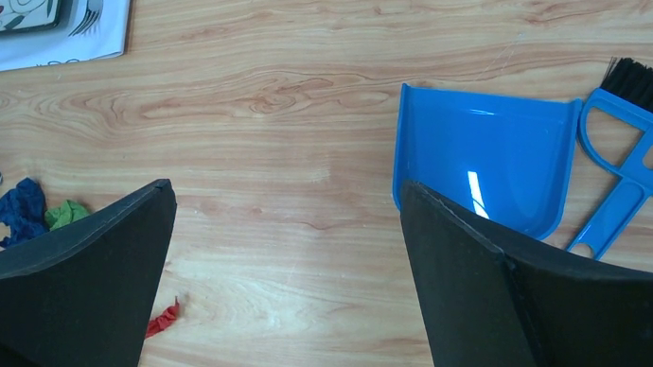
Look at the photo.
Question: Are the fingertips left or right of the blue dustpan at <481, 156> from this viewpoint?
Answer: Left

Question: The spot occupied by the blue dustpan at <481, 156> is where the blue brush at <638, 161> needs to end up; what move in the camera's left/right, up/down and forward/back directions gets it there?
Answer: 92 millimeters to the left / 2 millimeters up / 37 millimeters forward

